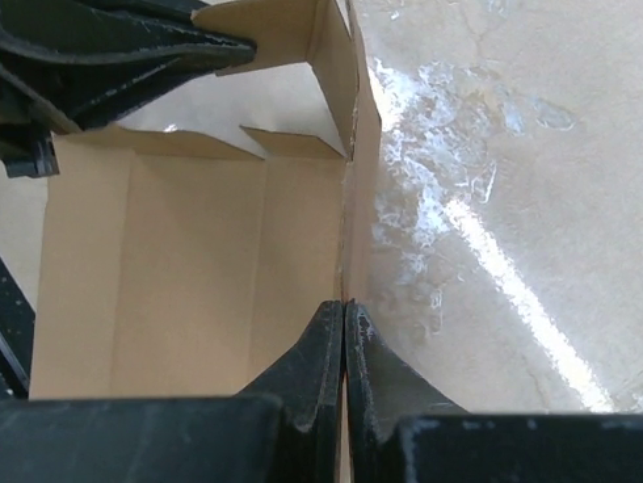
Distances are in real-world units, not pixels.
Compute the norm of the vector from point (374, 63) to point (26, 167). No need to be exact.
~8 inches
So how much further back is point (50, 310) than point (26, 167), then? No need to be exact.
~5 inches
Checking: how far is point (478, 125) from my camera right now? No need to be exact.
~11 inches
